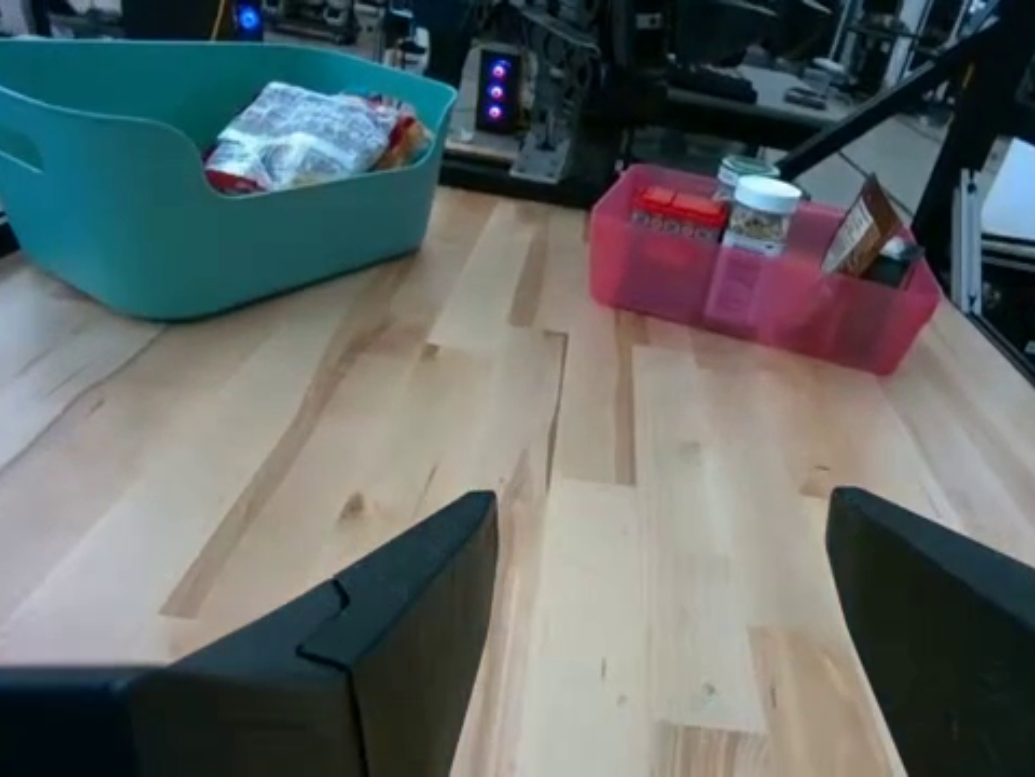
the white-lidded jar at pixel x=766, y=197 - width: 4 cm.
depth at the white-lidded jar at pixel x=766, y=197: 47 cm.
